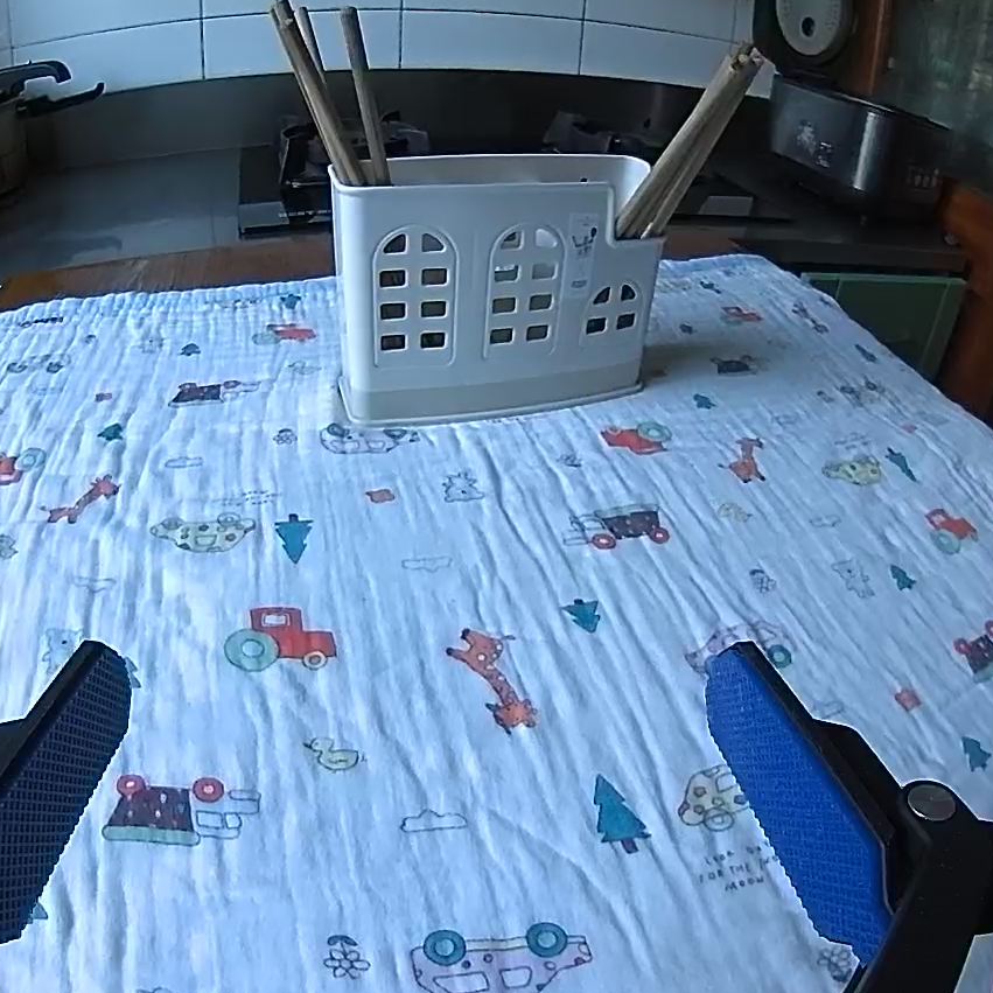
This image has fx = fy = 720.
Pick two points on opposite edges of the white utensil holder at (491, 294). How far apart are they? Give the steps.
Actual size ≈ 15.8 cm
Edges: (494, 155), (505, 414)
Size in pixels = √((505 - 494)² + (414 - 155)²) = 259 px
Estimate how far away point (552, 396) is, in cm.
44.2
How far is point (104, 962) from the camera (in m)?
0.172
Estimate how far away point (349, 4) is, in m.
1.024
